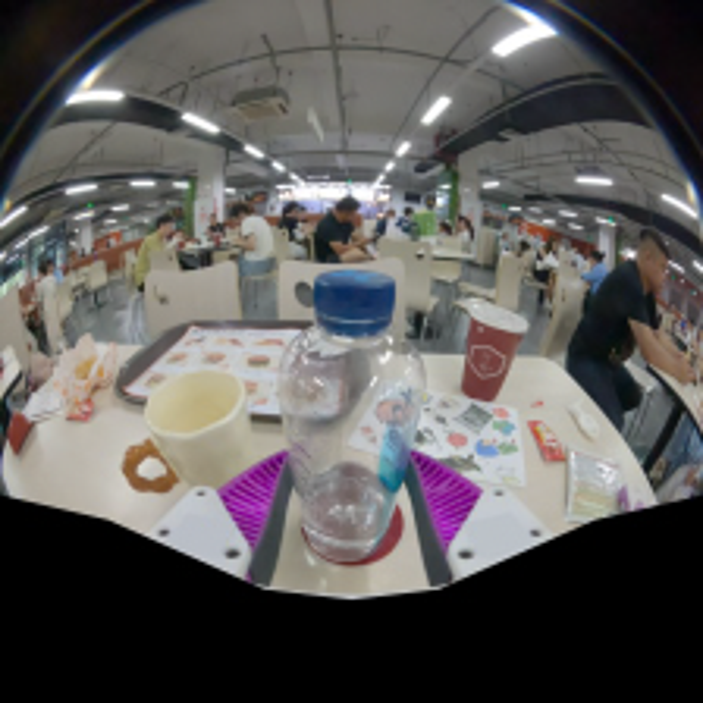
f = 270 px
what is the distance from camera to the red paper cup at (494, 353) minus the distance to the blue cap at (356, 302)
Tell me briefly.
0.238m more distance.
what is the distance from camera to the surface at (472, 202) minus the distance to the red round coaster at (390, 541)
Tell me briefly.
5.304m more distance.
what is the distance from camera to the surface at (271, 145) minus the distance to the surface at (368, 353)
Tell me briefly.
4.986m more distance.
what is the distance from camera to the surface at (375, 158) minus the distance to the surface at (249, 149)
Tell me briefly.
1.649m more distance.
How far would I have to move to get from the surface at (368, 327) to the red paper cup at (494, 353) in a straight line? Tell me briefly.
0.294m or so.
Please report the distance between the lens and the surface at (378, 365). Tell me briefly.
Roughly 0.090m.
